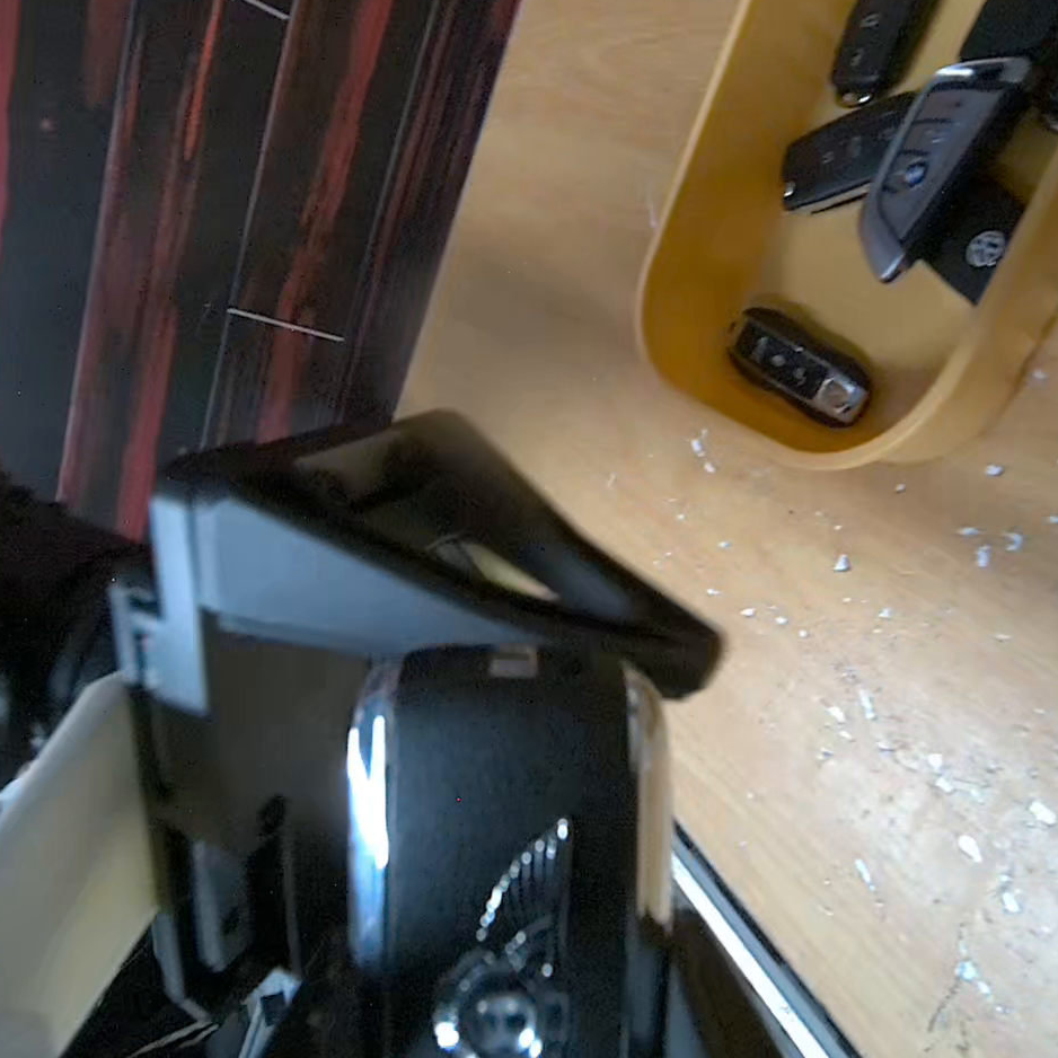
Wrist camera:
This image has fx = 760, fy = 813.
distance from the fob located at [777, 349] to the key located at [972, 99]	10.9 cm.
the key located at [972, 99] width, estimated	3.2 cm.
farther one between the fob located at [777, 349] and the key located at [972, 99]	The fob.
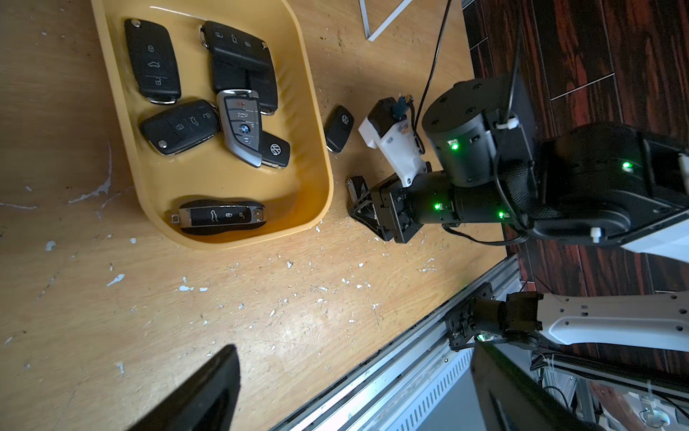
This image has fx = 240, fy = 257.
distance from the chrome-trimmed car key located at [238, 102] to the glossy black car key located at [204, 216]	11.5 cm.
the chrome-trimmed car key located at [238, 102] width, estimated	3.8 cm.
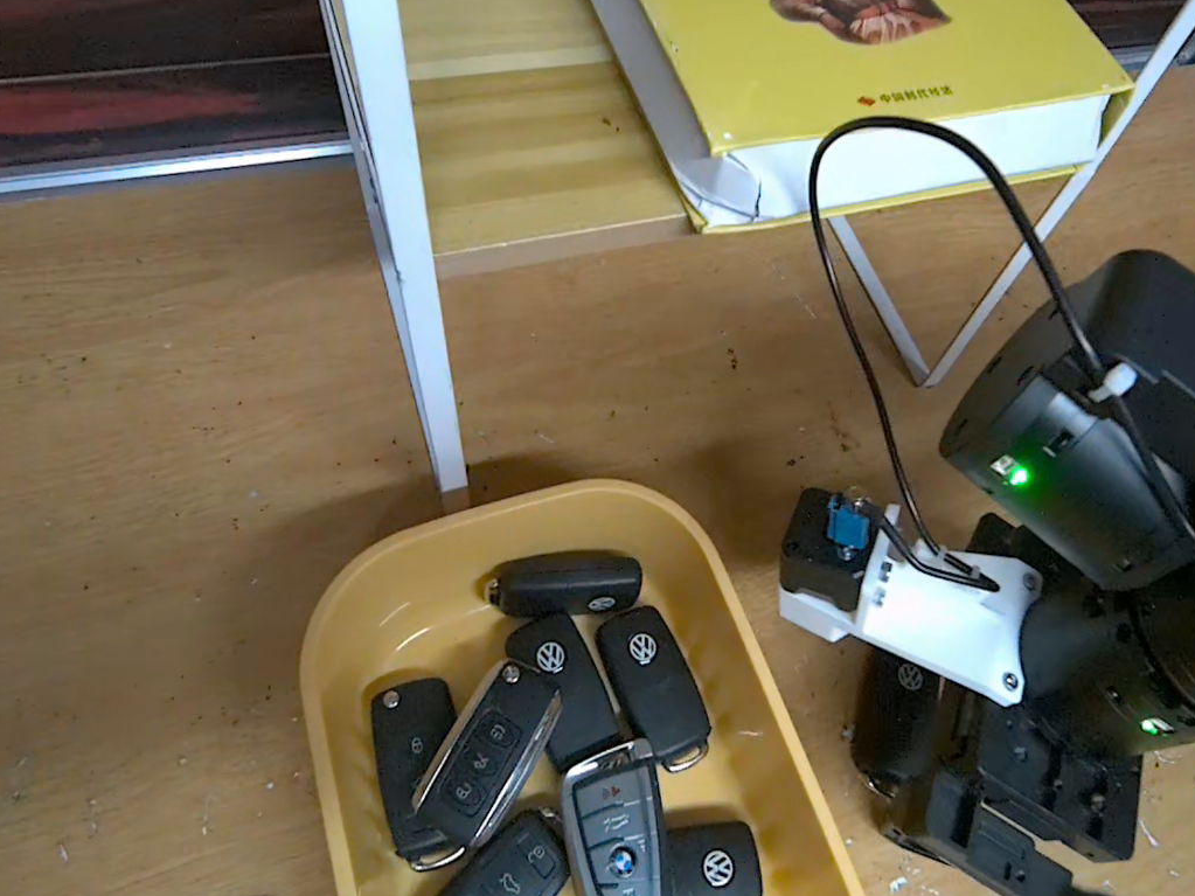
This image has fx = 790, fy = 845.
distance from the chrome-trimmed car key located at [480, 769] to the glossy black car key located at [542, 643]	5.8 cm.
